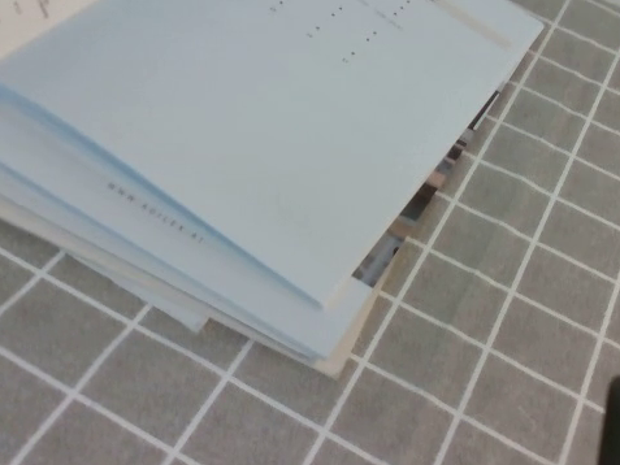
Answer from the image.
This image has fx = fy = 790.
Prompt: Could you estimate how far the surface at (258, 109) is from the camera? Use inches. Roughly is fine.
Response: 16

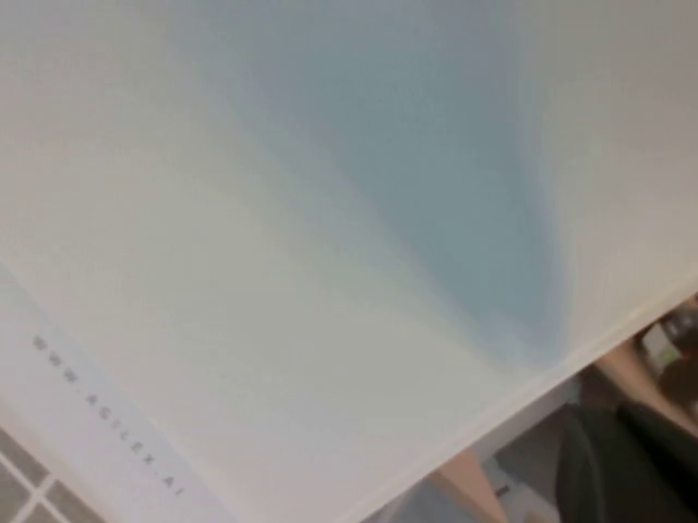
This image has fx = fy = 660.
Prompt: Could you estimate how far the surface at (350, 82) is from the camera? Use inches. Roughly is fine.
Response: 5

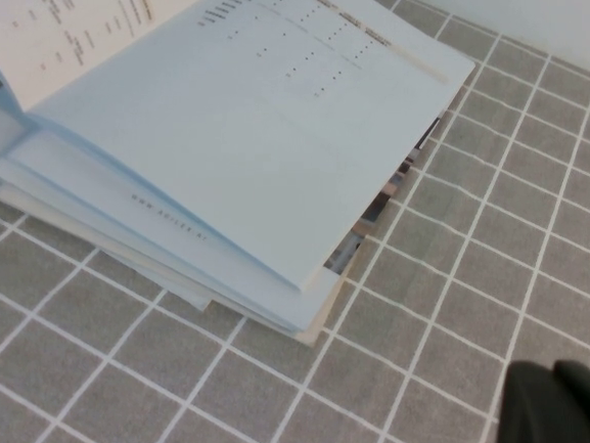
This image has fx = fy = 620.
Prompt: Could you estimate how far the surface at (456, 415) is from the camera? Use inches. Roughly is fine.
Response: 13

